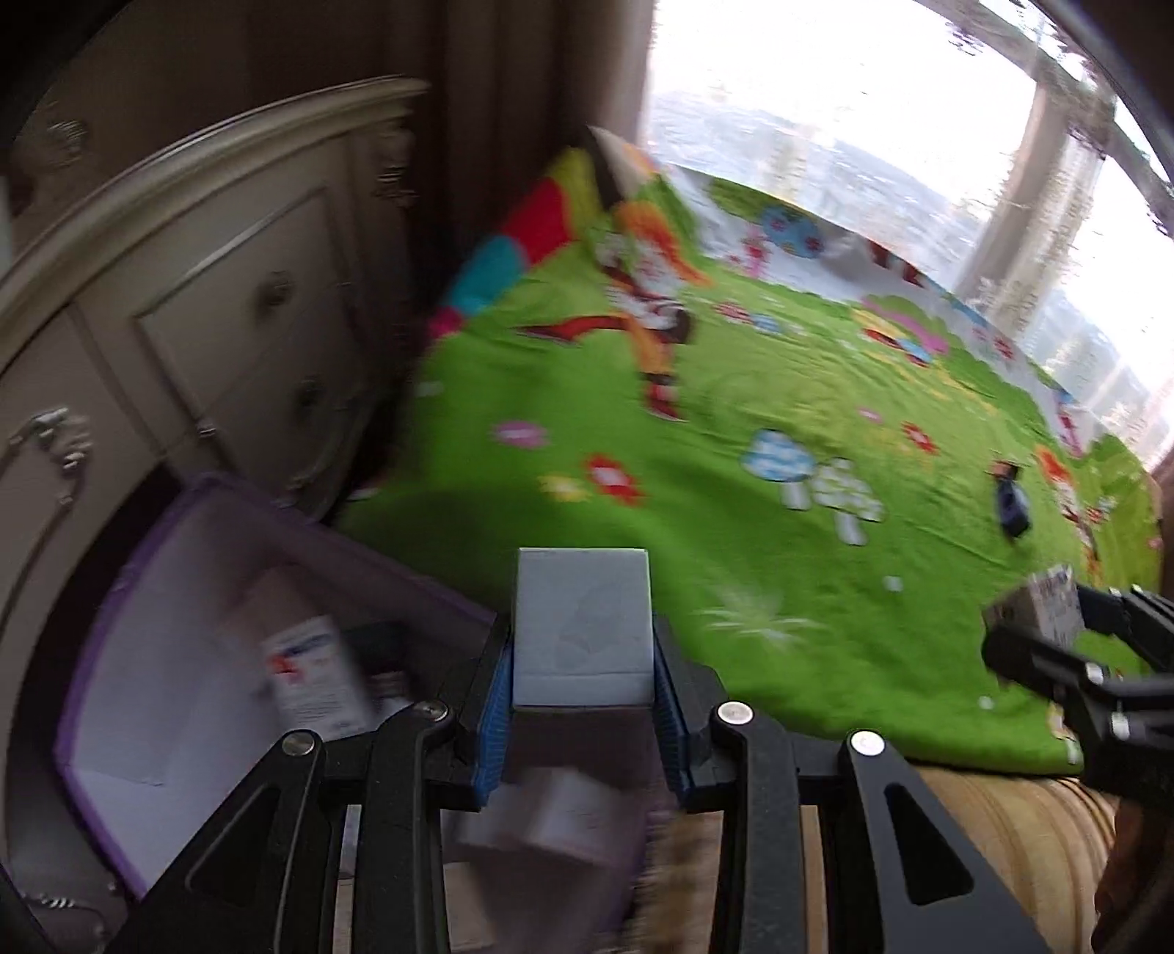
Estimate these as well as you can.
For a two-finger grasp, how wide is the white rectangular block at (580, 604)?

Edge to edge, the white rectangular block at (580, 604) spans 33 mm.

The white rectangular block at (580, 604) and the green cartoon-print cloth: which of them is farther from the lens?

Between the white rectangular block at (580, 604) and the green cartoon-print cloth, the object deeper in the scene is the green cartoon-print cloth.

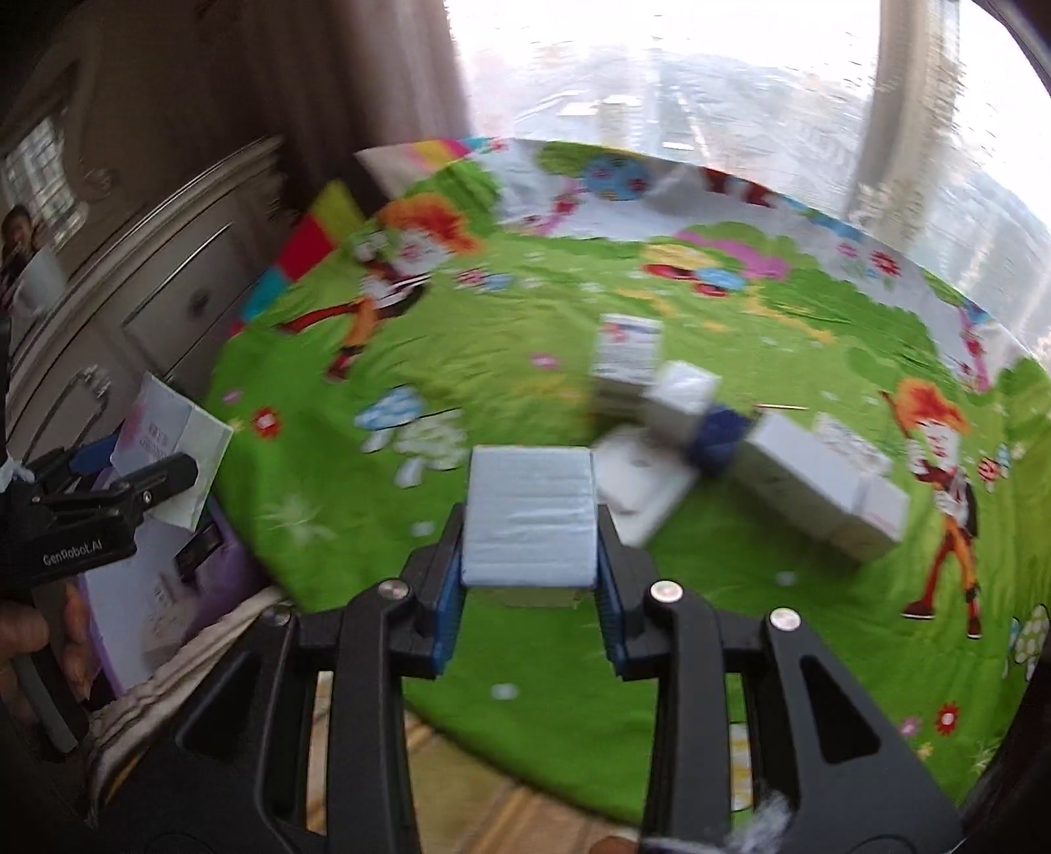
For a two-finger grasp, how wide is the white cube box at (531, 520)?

Edge to edge, the white cube box at (531, 520) spans 32 mm.

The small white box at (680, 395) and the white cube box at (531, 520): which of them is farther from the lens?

Between the small white box at (680, 395) and the white cube box at (531, 520), the object deeper in the scene is the small white box.

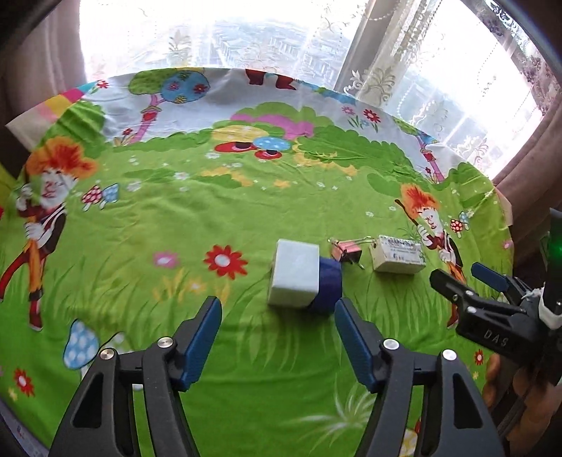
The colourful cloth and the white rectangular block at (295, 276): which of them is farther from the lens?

Between the colourful cloth and the white rectangular block at (295, 276), the object deeper in the scene is the colourful cloth.

